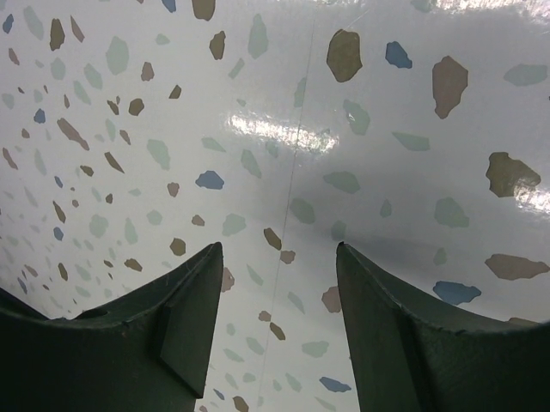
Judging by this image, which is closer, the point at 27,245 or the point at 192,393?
the point at 192,393

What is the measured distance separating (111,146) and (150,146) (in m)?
0.035

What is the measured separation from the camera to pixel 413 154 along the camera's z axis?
0.136m

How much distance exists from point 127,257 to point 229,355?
0.350 feet

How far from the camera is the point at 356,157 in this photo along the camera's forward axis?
0.147 meters

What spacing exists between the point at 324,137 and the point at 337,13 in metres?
0.049

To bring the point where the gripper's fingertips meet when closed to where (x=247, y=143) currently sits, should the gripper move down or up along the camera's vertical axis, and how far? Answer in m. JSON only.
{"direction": "up", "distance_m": 0.052}

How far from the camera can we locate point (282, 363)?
0.223 metres

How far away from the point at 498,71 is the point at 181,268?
12.5cm

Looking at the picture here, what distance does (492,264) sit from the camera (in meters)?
0.139

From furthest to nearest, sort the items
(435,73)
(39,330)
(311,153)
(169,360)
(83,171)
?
1. (83,171)
2. (311,153)
3. (435,73)
4. (169,360)
5. (39,330)

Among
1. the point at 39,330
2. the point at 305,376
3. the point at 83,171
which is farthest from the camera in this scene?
the point at 83,171

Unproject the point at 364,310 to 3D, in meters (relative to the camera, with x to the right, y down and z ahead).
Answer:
(0.024, 0.029, 0.099)

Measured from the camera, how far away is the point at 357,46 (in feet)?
0.426

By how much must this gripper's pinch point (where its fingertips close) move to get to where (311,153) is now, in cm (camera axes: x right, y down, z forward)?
(1.5, -4.5, 0.6)

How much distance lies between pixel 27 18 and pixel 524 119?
0.881 ft

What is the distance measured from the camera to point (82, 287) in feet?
1.013

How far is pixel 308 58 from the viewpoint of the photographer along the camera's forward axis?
5.50 inches

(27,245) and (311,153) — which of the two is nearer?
(311,153)

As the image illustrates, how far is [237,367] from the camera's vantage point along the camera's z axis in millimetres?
247

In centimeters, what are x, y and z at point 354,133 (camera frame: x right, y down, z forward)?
(3.1, -3.3, 14.3)

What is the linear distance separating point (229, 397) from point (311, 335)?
0.118 metres

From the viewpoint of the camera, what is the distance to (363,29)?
0.415 ft

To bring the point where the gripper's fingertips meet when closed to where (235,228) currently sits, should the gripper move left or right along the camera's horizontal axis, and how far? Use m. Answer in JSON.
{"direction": "left", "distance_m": 0.025}

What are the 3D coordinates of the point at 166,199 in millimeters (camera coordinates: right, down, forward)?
(-72, -7, 211)

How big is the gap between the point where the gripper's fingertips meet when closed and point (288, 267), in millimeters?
41

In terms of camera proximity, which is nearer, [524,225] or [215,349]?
[524,225]
